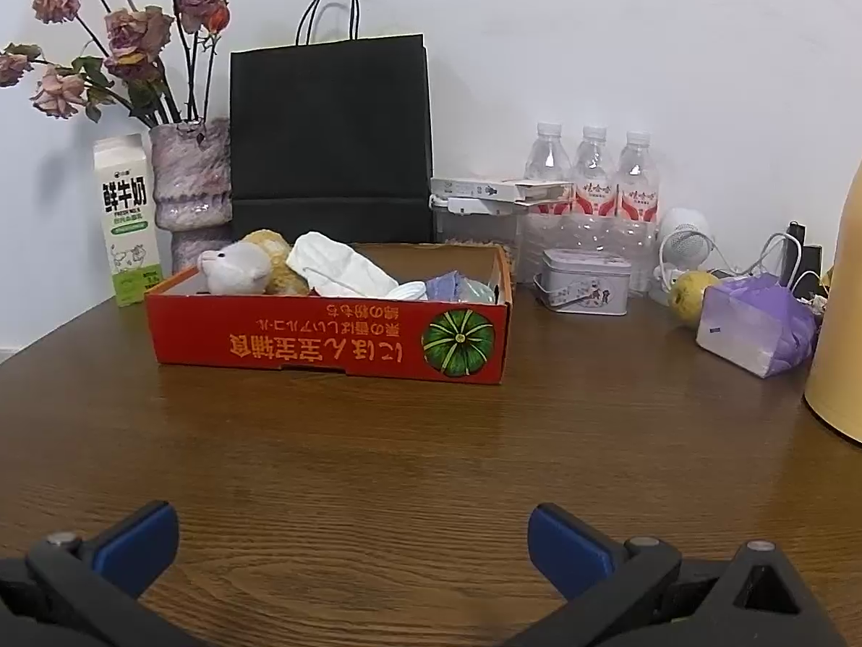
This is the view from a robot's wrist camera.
- From the viewpoint of someone facing the lens, which side is the green pumpkin on when compared to the plush toy, right or left?
A) left
B) right
- A
- From the camera's view, to catch the plush toy before it topples sideways into the green pumpkin, put the support on its left or right side?
A) left
B) right
- B
